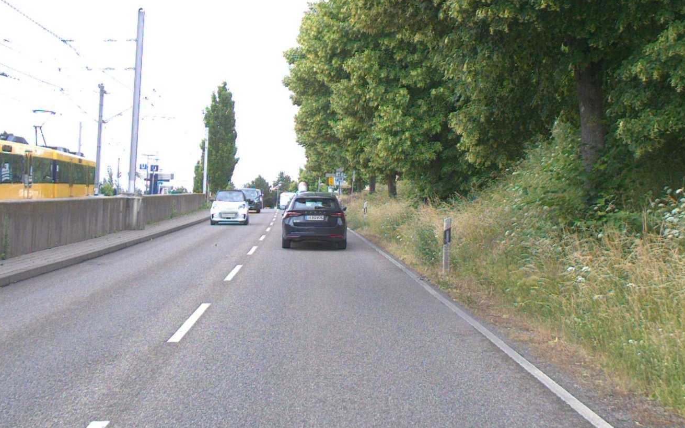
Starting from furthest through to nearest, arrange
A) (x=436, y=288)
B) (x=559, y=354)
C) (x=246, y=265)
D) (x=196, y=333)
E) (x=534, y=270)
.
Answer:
(x=246, y=265) > (x=436, y=288) > (x=534, y=270) > (x=196, y=333) > (x=559, y=354)

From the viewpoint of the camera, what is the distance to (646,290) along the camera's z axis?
27.5ft

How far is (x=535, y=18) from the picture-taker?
11022 millimetres

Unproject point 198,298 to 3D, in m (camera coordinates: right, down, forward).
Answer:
(-2.07, 1.16, 12.21)

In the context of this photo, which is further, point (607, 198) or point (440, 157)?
point (440, 157)

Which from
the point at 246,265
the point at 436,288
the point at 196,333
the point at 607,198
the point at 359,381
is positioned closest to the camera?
the point at 359,381

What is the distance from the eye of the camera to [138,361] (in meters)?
7.79

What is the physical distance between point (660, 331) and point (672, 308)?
0.64 meters

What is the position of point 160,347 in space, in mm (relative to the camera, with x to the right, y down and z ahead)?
(-1802, 1258, 8381)

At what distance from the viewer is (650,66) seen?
34.2ft

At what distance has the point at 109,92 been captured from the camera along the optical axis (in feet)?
165

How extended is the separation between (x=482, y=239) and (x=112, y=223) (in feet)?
42.5

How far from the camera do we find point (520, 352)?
328 inches

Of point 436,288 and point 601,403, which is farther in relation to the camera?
point 436,288

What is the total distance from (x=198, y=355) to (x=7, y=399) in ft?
6.68

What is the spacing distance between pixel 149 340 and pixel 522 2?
246 inches

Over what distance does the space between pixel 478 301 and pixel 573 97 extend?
429cm

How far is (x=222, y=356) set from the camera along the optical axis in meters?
7.99

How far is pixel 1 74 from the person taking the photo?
29866 mm

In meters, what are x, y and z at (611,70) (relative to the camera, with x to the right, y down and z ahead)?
(4.39, -2.23, 13.77)

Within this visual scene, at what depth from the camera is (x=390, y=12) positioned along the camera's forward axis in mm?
12286

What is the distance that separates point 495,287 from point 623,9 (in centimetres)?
431

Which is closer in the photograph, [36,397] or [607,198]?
[36,397]
